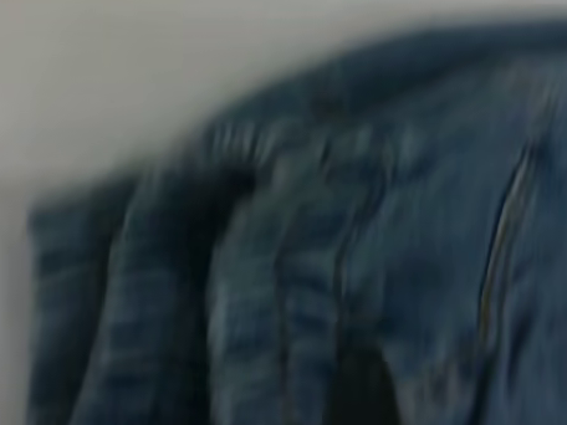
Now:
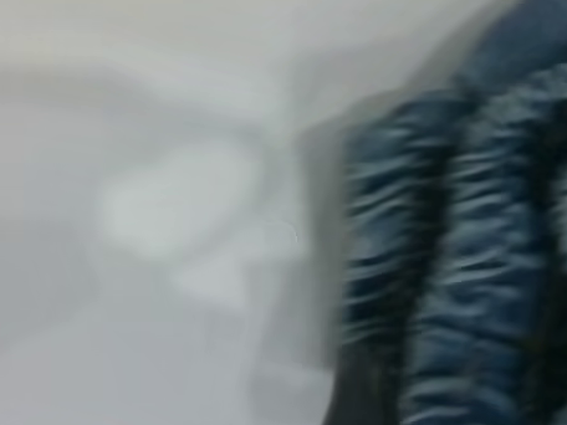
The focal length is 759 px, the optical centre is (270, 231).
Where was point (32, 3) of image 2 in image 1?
out of view
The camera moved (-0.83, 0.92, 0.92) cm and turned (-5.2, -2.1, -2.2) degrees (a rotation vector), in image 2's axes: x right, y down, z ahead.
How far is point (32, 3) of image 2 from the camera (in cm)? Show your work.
In image 1: out of view, so can't triangulate
Depth by eye: about 18.9 cm
